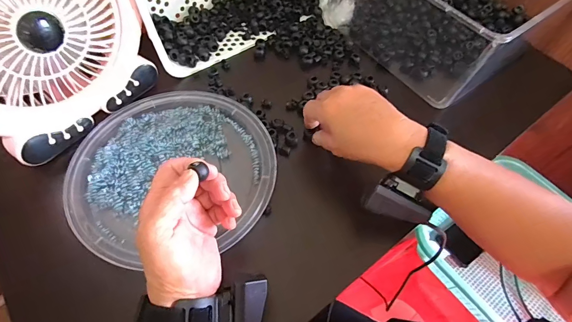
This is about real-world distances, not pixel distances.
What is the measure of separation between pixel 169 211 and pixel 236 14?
1.426ft

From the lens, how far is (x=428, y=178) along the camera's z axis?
0.33 metres

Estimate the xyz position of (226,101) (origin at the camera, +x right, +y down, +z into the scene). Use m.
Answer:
(-0.082, -0.082, 0.460)

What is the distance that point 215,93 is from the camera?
1.542 feet

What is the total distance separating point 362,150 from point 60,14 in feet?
1.12

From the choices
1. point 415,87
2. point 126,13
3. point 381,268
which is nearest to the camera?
point 126,13

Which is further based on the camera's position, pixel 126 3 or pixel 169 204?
pixel 126 3

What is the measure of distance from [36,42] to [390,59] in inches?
18.18

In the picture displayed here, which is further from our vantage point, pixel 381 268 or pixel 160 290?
pixel 381 268

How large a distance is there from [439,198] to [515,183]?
7.0 centimetres

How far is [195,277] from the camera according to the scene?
262mm

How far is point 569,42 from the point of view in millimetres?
646

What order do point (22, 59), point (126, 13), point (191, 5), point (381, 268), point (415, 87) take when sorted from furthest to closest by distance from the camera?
point (381, 268), point (191, 5), point (415, 87), point (126, 13), point (22, 59)

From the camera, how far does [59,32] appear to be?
0.35 m

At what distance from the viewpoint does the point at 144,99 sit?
459 mm

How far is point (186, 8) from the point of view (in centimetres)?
55.9

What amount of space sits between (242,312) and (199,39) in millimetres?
415

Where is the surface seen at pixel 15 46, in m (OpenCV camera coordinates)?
(-0.265, -0.112, 0.329)

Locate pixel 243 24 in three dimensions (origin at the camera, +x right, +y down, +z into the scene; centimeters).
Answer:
(-7.2, -23.2, 57.2)

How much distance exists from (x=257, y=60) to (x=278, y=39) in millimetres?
50

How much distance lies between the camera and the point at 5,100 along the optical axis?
352 millimetres

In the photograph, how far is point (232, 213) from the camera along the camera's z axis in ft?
0.98

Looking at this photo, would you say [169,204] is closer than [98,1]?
Yes
